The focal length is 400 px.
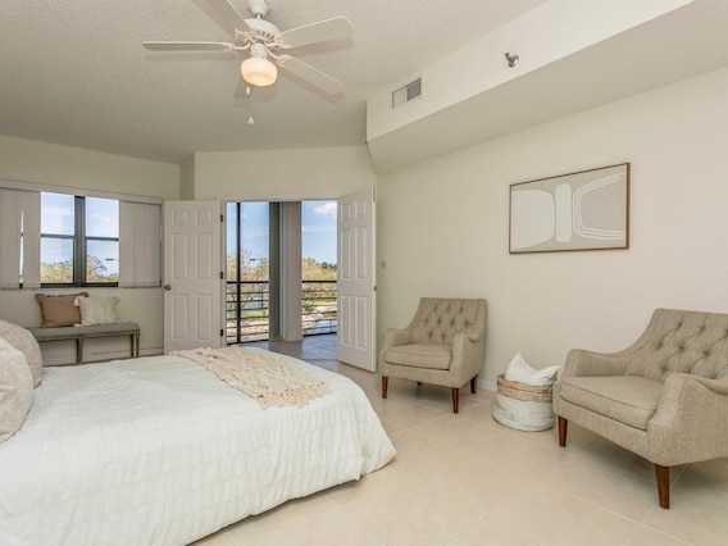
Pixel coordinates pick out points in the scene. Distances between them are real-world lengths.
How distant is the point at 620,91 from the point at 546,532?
277cm

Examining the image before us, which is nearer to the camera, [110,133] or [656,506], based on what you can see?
[656,506]

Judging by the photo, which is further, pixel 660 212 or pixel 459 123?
pixel 459 123

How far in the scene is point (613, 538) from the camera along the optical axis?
162 centimetres

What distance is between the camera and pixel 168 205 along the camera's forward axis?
5128 millimetres

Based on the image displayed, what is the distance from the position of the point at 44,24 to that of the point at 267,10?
1503 millimetres

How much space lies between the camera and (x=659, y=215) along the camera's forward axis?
2.70 metres

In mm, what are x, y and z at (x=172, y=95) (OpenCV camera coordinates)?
(-1714, -1587, 3590)

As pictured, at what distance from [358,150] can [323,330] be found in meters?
3.74

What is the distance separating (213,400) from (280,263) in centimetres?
520

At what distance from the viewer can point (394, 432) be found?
272cm

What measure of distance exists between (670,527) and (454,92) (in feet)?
9.17

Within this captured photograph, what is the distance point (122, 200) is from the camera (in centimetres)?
522

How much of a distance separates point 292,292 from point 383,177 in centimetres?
278

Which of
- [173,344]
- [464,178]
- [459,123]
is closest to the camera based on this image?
[459,123]

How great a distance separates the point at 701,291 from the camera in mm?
2530

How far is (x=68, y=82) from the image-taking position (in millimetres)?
3327

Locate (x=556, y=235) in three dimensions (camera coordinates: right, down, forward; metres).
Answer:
(1.57, -0.31, 3.26)

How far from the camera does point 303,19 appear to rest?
249 cm

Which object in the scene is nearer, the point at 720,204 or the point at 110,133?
the point at 720,204

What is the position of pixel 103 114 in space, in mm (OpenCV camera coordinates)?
(-2572, -1560, 3963)

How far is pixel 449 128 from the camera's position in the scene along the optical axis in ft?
11.3

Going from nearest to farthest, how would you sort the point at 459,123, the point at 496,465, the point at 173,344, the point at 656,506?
the point at 656,506
the point at 496,465
the point at 459,123
the point at 173,344
